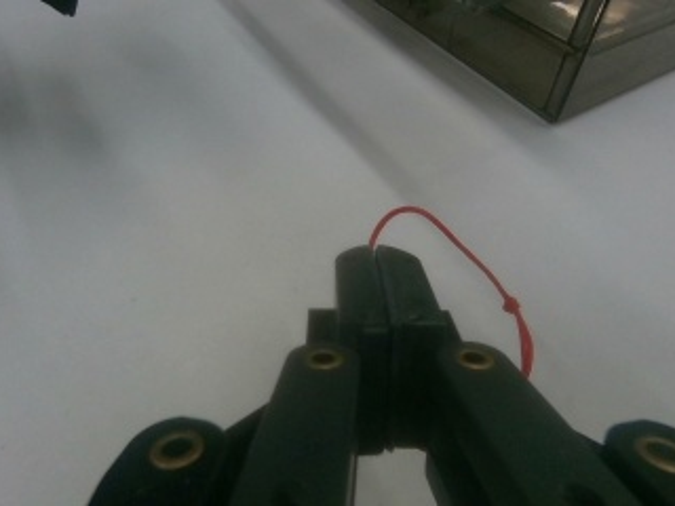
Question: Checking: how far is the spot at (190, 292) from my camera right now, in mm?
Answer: 173

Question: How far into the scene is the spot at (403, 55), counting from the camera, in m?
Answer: 0.268

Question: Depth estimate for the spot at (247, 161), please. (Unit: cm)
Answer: 21.5

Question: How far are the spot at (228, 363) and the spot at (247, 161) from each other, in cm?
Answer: 10.0

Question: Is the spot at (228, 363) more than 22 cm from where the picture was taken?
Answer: Nope.

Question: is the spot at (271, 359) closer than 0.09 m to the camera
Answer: Nope.

